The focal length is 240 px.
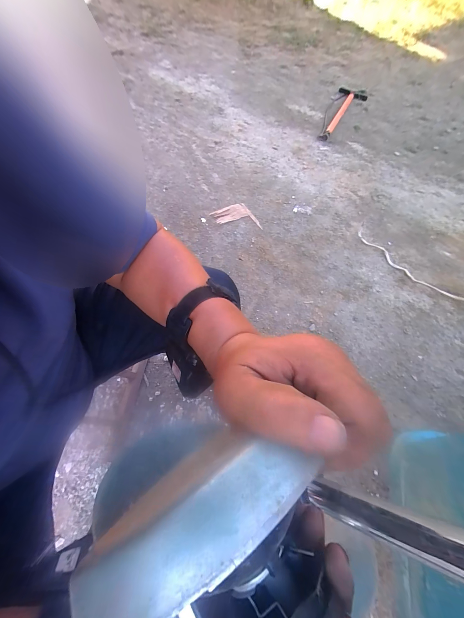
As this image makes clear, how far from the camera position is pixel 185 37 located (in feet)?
6.309

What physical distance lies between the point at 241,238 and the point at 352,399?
97.7 centimetres

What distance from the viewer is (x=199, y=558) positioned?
0.088 metres

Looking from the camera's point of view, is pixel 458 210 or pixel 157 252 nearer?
pixel 157 252

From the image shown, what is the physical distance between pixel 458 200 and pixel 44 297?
158.8 centimetres

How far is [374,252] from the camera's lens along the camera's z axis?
0.972 meters

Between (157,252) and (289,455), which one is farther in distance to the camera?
(157,252)

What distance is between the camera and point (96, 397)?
724 mm

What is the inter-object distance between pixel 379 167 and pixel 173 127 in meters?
1.209

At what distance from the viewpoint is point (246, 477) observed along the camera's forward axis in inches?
3.93

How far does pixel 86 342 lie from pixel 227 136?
151.6cm

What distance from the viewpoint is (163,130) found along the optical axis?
1422 millimetres

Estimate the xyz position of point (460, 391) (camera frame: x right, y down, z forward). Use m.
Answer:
(0.701, 0.253, 0.726)

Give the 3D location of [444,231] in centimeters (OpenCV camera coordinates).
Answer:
(91.2, -33.4, 101.2)

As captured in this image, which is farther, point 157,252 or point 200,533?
point 157,252

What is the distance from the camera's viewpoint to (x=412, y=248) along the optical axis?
3.174 ft

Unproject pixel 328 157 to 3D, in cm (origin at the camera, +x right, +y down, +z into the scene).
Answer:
(51.0, -80.2, 124.8)

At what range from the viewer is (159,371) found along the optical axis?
765 millimetres

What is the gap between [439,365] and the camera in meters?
0.767

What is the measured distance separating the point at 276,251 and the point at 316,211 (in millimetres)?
311

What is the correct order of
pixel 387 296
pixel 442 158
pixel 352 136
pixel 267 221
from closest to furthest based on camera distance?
pixel 387 296, pixel 267 221, pixel 442 158, pixel 352 136

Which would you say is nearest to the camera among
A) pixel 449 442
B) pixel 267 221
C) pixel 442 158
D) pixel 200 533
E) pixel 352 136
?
pixel 200 533

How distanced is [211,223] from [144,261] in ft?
2.895
